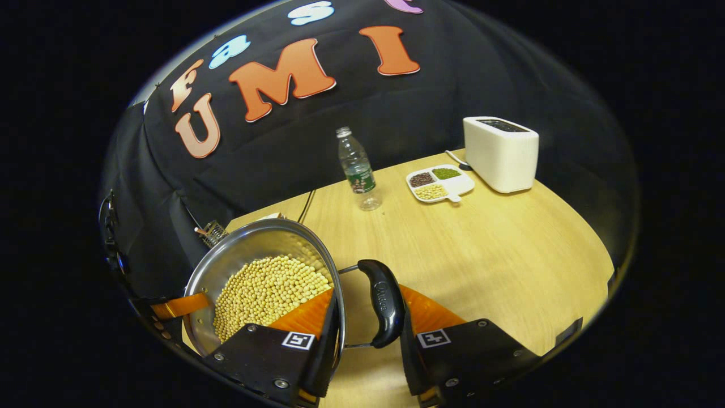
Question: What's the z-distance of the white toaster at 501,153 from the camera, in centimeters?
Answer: 27.0 centimeters

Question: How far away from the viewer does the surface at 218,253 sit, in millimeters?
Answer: 199 millimeters

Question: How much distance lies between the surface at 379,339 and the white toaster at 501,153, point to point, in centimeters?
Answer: 39.3 centimeters

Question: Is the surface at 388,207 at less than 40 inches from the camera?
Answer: yes

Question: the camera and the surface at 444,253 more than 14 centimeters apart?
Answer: yes

